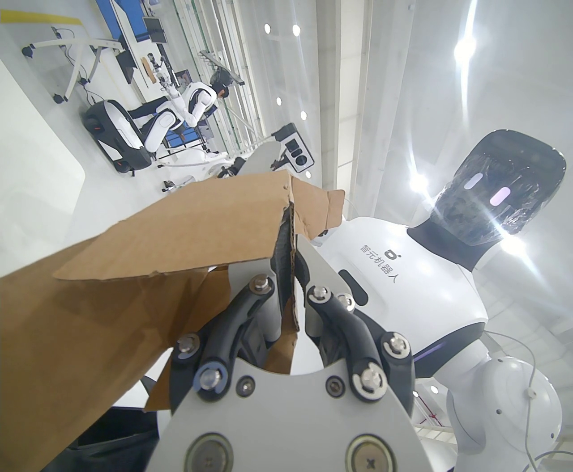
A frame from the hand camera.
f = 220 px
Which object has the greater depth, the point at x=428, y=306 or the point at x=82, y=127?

I think the point at x=82, y=127.

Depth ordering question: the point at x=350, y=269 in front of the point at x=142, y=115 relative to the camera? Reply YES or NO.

YES.

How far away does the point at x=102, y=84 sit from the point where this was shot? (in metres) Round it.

The camera is 2.7 m from the point at x=102, y=84.

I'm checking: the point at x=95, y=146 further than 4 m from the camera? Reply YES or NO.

NO.

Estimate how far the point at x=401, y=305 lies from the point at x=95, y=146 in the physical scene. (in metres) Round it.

Estimated: 3.1 m.

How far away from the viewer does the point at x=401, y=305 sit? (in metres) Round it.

0.3 m or so.

